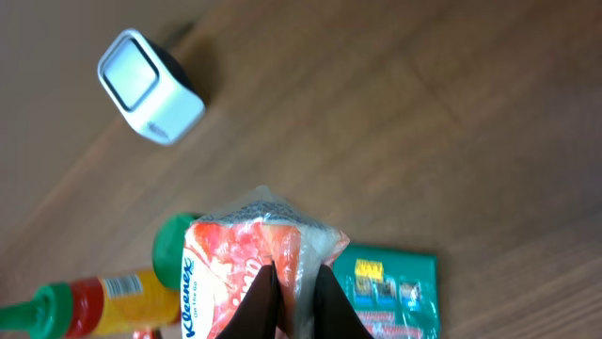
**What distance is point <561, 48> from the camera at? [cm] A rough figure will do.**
Roughly 23 cm.

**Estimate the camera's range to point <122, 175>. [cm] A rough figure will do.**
Roughly 48 cm.

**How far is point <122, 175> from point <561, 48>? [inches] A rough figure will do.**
Roughly 22 in.

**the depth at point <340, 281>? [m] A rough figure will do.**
Roughly 0.25 m.

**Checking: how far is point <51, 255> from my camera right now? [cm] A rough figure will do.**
Roughly 53 cm.

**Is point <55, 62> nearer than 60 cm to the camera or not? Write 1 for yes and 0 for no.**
1

